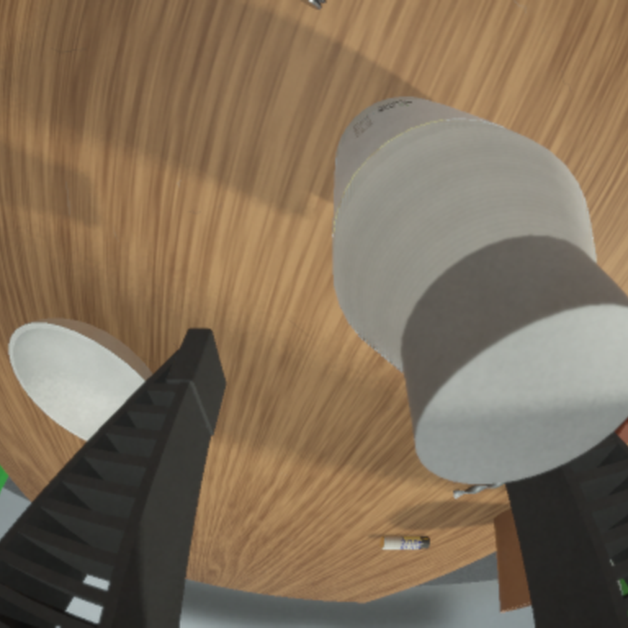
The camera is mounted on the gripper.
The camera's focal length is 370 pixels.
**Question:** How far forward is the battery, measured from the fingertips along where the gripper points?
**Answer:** approx. 4.3 centimetres

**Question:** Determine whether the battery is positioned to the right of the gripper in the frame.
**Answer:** yes

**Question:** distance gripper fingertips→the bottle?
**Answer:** approx. 6.4 centimetres

